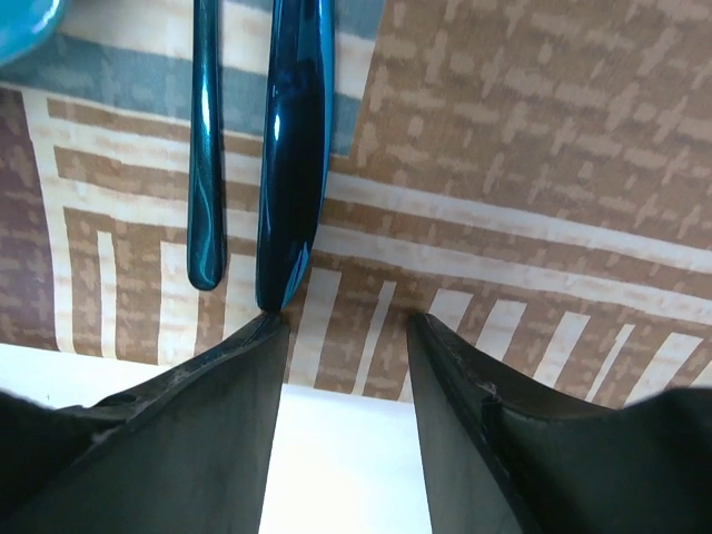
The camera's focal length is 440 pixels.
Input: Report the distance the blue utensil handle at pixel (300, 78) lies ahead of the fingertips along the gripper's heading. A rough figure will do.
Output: 18 mm
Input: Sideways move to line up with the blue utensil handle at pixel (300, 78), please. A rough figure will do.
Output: 10 mm left
